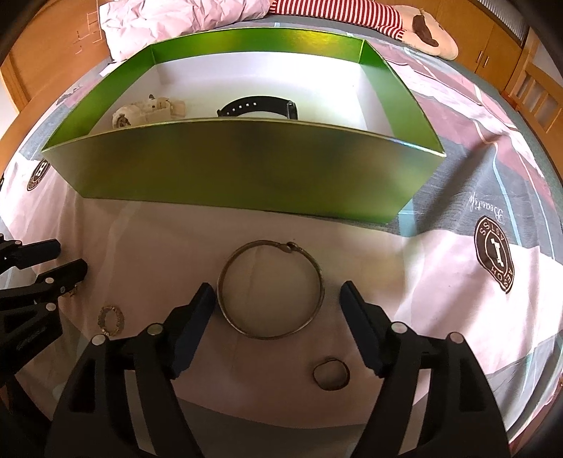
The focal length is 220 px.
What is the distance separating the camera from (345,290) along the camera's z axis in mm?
107

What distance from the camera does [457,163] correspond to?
0.574ft

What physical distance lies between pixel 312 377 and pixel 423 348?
0.207 ft

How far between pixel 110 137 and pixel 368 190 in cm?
14.3

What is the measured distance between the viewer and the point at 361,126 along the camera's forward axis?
184 millimetres

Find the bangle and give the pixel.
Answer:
[221,299]

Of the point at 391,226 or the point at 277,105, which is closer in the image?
the point at 391,226

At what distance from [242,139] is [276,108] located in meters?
0.112

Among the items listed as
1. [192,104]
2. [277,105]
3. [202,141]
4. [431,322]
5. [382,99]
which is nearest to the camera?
[202,141]

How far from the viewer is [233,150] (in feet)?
0.303

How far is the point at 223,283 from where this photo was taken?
120 millimetres

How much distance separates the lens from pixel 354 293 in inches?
3.88

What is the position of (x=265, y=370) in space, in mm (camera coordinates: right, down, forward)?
(-7, 76, 99)

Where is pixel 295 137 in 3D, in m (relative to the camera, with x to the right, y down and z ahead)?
(0.007, -0.037, 0.083)

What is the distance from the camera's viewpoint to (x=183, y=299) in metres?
0.115

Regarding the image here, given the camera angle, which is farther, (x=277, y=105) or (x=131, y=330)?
(x=277, y=105)

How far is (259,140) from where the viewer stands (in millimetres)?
86
